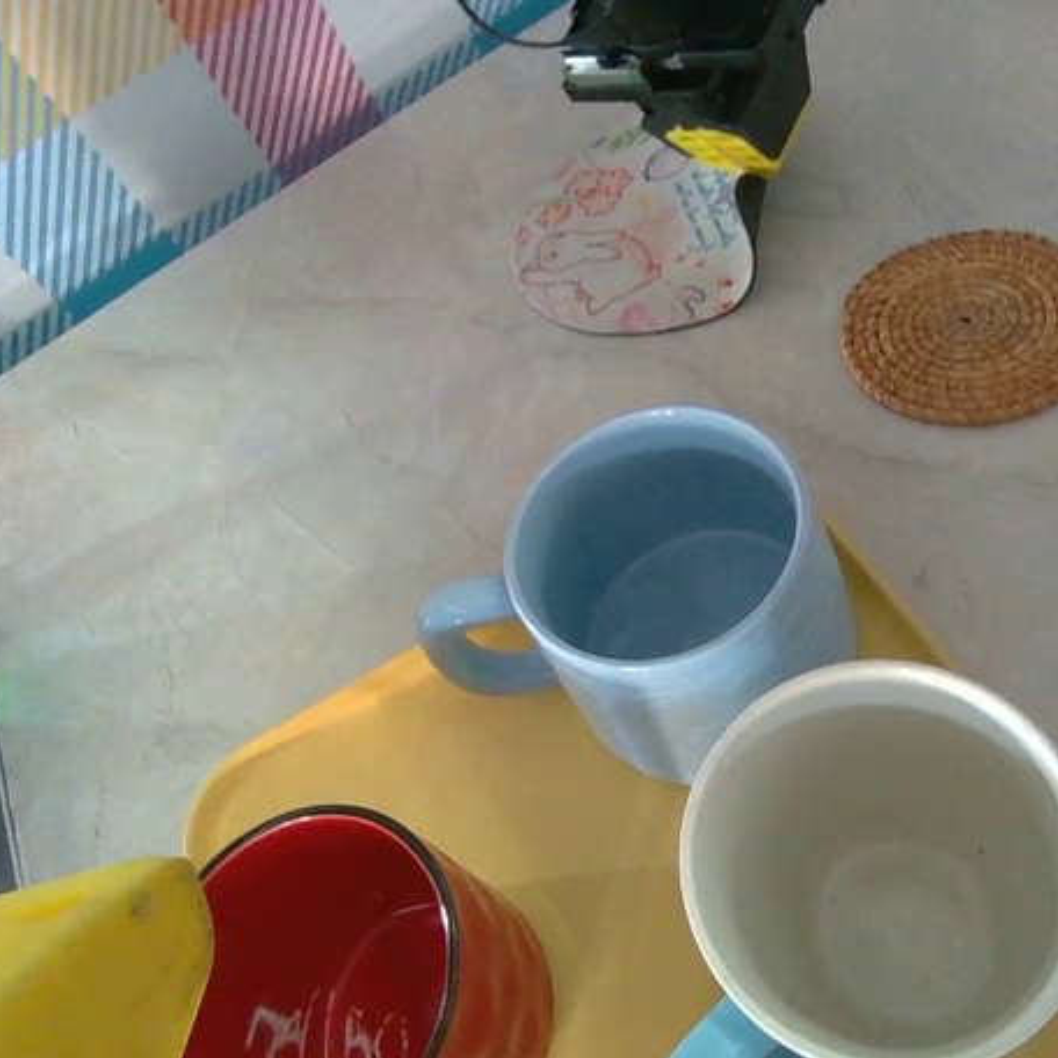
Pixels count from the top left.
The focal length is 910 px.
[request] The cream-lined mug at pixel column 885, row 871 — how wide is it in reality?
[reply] roughly 8.2 centimetres
